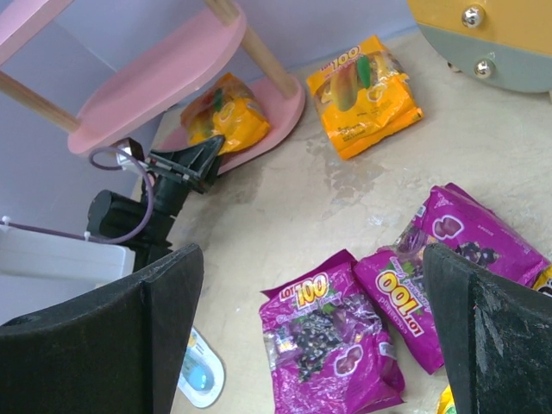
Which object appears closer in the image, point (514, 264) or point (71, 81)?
point (514, 264)

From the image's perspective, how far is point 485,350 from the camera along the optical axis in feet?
0.29

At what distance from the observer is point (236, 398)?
497 millimetres

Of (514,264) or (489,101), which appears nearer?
(514,264)

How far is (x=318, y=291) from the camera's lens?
1.395ft

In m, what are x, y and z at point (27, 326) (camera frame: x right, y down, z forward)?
(-0.046, 0.022, 0.074)

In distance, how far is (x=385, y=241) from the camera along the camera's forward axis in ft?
1.54

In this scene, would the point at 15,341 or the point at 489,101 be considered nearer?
the point at 15,341

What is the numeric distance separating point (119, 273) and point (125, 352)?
1.666 ft

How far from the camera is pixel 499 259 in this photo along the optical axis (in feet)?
1.02

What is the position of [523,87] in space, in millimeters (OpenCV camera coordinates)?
(291, -142, 412)

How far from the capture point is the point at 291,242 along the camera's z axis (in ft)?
1.83

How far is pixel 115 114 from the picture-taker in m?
0.65

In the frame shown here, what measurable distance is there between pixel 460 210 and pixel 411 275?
79 millimetres

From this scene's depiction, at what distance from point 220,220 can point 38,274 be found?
27.8 centimetres

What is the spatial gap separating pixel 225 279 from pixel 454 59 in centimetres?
46.0

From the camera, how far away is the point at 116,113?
25.27 inches
